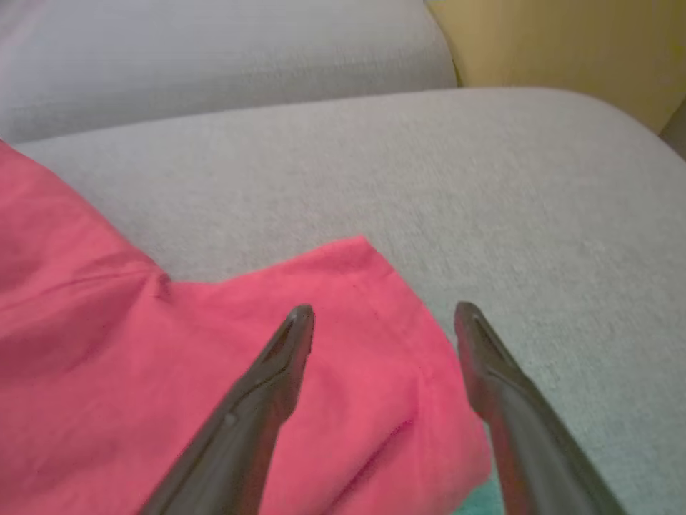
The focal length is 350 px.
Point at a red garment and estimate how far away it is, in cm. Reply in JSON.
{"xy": [86, 355], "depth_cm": 13.7}
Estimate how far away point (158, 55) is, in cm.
37.4
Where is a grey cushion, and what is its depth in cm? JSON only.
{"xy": [128, 61], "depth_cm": 37.1}
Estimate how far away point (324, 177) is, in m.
0.219
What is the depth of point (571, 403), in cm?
14.6
